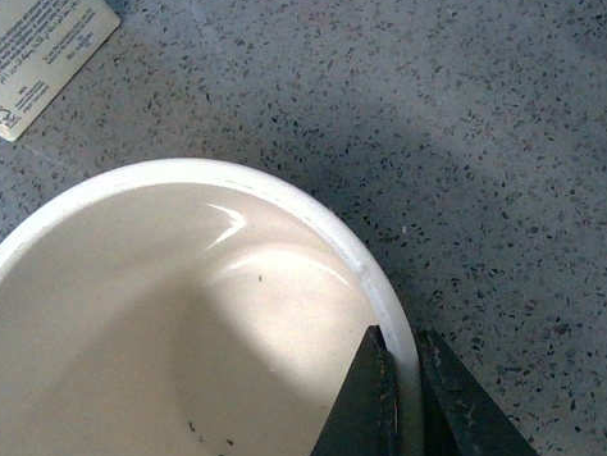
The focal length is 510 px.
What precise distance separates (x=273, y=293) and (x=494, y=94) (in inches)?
4.43

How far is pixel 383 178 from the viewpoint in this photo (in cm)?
18.8

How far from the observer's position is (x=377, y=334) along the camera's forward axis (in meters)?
0.090

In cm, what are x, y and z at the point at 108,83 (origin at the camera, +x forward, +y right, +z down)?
(22.6, -8.4, -6.2)

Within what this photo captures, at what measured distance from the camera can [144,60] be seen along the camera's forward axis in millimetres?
226

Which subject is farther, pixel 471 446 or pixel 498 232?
pixel 498 232

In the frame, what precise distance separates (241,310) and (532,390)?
96mm

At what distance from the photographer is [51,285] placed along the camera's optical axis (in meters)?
0.114

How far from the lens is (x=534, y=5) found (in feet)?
0.635

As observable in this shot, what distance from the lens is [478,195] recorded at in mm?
180

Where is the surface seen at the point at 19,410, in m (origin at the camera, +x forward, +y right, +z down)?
(0.112, -0.060, 0.039)

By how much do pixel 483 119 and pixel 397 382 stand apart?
0.432 ft

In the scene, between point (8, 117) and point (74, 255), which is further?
point (8, 117)

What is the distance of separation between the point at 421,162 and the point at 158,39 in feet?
0.422

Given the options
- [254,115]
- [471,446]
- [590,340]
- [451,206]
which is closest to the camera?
[471,446]

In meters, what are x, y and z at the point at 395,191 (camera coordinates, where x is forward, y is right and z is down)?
(0.186, 0.034, -0.013)

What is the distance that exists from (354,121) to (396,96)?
1.9 centimetres

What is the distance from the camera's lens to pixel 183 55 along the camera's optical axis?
0.222 m

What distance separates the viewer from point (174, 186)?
3.86 inches

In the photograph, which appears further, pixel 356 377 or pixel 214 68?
pixel 214 68

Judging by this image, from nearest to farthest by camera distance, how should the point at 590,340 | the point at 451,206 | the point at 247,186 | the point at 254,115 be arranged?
the point at 247,186
the point at 590,340
the point at 451,206
the point at 254,115

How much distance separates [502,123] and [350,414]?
0.146 meters

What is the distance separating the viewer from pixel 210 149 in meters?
0.207
